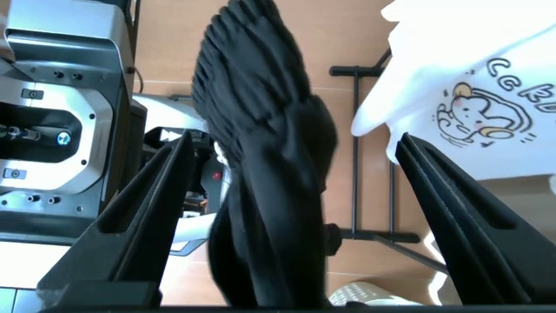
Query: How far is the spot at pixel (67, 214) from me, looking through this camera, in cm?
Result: approximately 37.6 cm
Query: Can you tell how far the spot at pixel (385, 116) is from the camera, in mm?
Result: approximately 756 mm
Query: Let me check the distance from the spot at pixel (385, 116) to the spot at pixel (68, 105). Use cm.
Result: approximately 69.4 cm
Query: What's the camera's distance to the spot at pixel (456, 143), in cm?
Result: approximately 62.9 cm
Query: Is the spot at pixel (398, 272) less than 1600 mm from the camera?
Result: yes
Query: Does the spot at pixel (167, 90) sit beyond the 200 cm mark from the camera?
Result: no
